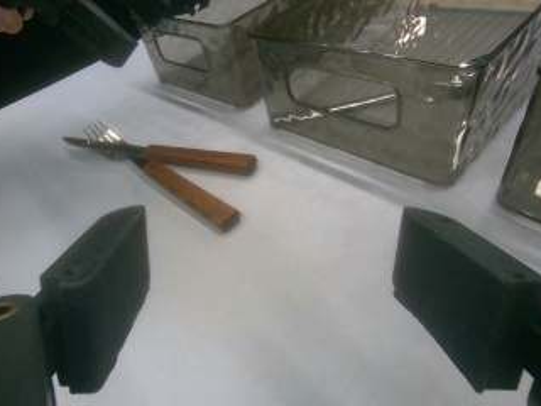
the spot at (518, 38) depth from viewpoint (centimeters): 19
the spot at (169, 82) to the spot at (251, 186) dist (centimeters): 21
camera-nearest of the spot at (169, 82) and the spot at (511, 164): spot at (511, 164)
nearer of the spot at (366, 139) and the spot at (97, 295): spot at (97, 295)
